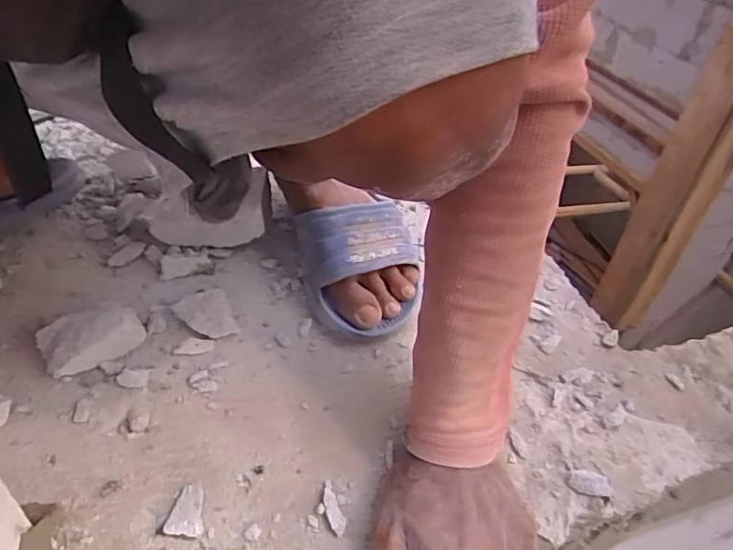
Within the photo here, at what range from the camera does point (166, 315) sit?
1.614ft

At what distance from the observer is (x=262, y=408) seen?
0.432m

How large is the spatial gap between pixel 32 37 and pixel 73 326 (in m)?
0.279

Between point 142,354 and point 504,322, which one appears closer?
point 504,322

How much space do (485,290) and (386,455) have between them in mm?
157

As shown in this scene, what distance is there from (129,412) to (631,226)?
8.588 feet

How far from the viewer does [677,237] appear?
2.350 metres

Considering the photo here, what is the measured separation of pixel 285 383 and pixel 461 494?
0.167 metres

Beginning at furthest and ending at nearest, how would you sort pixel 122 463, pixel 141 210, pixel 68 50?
pixel 141 210, pixel 122 463, pixel 68 50

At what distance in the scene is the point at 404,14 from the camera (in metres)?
0.144

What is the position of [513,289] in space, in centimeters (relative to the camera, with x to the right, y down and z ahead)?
(9.3, 0.9, 34.7)

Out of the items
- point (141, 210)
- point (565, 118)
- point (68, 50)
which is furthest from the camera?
point (141, 210)

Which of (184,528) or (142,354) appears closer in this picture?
(184,528)

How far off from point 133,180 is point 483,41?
1.813 ft

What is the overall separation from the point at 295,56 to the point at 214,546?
1.075 ft

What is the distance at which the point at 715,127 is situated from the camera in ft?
7.046

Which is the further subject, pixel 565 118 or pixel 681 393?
pixel 681 393

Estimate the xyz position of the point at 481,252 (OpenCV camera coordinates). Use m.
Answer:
(0.070, -0.013, 0.333)

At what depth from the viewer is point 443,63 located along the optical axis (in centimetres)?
15.3

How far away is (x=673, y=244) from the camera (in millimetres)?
2363

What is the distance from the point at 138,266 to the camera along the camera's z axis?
0.534 metres

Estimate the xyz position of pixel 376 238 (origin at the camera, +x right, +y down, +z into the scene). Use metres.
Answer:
(0.010, -0.034, 0.517)

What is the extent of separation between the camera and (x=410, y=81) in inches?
5.90
